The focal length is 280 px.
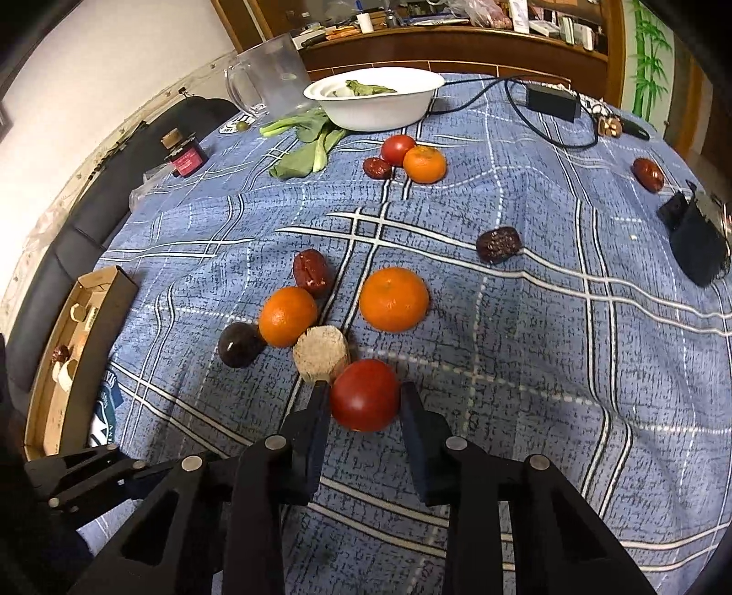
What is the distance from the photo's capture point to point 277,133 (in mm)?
333

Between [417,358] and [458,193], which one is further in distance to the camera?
[458,193]

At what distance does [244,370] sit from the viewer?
0.158m

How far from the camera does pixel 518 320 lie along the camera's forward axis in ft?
0.424

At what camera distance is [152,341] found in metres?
0.196

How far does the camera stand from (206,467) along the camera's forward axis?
6.3cm

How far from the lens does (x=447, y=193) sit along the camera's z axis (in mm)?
184

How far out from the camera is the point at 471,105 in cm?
25.4

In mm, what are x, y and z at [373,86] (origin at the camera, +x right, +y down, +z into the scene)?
(13, -263, 243)

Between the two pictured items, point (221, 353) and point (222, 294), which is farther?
point (222, 294)

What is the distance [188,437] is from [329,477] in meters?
0.100

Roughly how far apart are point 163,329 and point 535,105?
477 millimetres

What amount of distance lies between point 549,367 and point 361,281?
4.50 inches

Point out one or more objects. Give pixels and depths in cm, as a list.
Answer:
- dark round fruit (238, 350): 14.9 cm
- red tomato (365, 394): 10.7 cm
- blue checked tablecloth (526, 366): 11.3 cm

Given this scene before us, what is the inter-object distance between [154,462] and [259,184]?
10.41 inches

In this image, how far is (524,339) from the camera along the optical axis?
0.124 meters

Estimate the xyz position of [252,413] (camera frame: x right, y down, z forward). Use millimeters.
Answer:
(-61, 55, 143)

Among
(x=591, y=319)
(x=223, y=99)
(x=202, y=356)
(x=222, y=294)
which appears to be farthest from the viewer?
(x=223, y=99)
